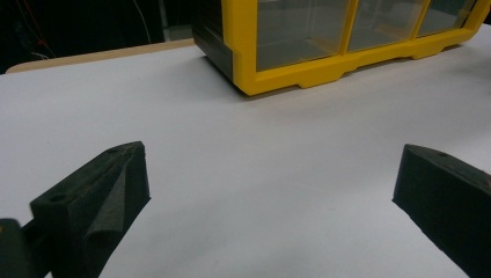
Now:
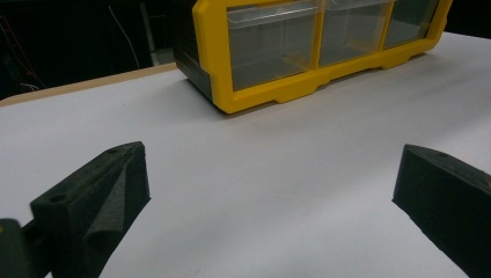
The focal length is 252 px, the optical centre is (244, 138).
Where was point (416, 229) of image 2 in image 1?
hidden
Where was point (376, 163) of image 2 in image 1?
hidden
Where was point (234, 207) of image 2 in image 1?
[254, 196]
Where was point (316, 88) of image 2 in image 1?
[342, 75]
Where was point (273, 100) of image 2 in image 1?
[296, 84]
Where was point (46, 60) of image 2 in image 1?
[57, 30]
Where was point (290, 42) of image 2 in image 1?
[320, 22]
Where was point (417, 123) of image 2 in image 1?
[451, 119]
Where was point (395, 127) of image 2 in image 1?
[427, 123]
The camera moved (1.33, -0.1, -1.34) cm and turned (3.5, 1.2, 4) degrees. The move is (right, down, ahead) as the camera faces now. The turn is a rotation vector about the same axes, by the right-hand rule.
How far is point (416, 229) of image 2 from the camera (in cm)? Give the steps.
Match in image 1: hidden, so can't triangulate
Depth ≈ 15.9 cm
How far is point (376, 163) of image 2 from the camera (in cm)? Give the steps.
Match in image 1: hidden, so can't triangulate
Depth ≈ 21.1 cm
